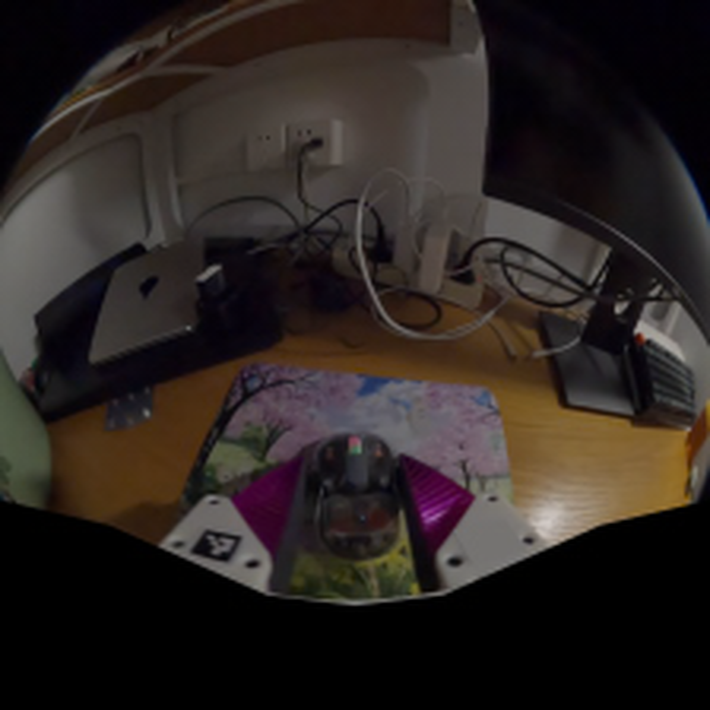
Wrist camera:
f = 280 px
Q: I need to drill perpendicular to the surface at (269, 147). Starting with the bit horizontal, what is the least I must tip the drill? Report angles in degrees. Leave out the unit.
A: 1
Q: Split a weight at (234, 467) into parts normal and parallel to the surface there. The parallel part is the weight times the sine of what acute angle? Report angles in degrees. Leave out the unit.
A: 1
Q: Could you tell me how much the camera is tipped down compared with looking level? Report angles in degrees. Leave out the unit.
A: 44
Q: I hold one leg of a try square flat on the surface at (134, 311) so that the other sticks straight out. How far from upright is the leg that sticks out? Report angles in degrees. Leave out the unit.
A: 6
